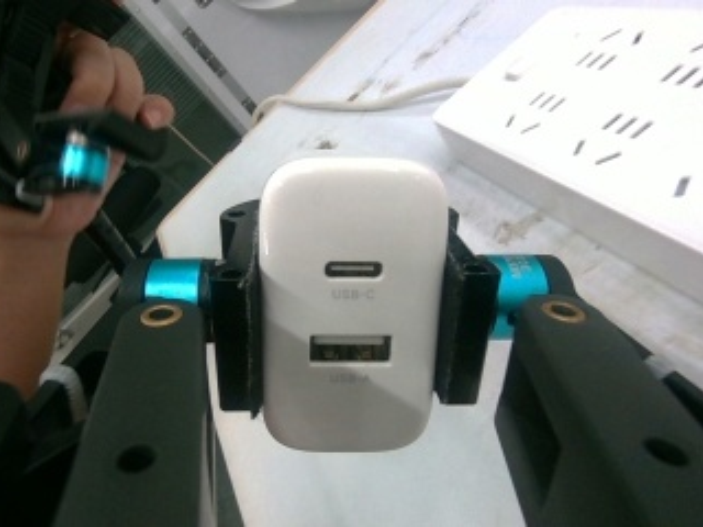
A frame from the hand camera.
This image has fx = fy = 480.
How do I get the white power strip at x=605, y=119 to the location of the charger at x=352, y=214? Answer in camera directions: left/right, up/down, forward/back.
left by 106 millimetres, down by 45 millimetres, back by 91 millimetres
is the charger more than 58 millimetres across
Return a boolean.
false
